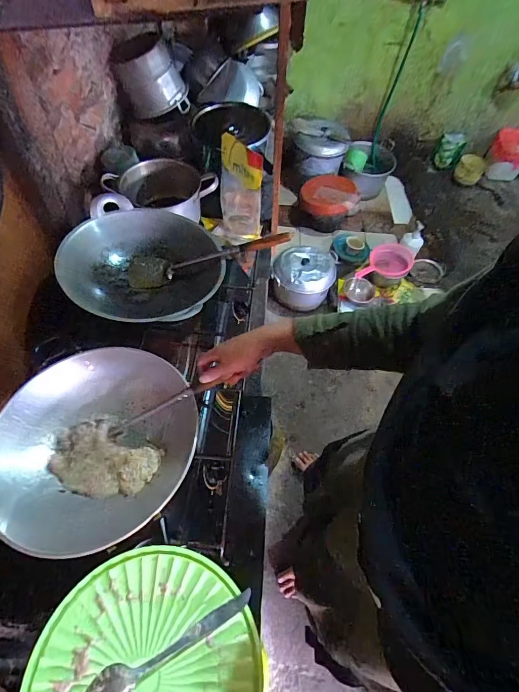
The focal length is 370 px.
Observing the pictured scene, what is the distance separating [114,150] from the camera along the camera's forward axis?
3.994 feet

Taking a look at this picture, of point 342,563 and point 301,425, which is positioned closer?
point 342,563

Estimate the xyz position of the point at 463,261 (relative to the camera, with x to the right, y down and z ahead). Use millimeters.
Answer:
(1104, -457, 2012)

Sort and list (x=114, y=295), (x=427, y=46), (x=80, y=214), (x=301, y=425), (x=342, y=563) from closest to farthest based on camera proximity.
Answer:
(x=114, y=295) < (x=80, y=214) < (x=342, y=563) < (x=301, y=425) < (x=427, y=46)

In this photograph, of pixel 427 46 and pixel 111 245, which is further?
pixel 427 46

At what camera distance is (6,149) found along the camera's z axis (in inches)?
27.87

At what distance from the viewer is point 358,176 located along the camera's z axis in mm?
2081

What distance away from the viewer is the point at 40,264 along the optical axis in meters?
0.867

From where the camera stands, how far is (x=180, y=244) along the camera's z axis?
3.085 feet

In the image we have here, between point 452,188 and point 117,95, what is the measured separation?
6.344ft

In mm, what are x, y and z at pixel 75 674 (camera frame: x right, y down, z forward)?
(-166, 296, 335)

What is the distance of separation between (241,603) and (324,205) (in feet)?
6.439

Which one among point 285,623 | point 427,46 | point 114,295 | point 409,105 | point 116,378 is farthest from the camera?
point 409,105

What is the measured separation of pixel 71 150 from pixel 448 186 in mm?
2147

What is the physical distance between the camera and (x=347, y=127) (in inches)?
84.69

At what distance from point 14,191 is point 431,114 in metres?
2.303

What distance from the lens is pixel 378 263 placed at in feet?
6.071

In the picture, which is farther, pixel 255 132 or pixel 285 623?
pixel 255 132

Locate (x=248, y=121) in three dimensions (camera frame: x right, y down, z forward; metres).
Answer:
(-0.039, -0.801, 1.325)

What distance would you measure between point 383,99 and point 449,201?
0.691m

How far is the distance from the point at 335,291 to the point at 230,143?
95.3 centimetres

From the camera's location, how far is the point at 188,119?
1.355 metres

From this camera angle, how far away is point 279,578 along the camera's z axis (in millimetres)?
1229
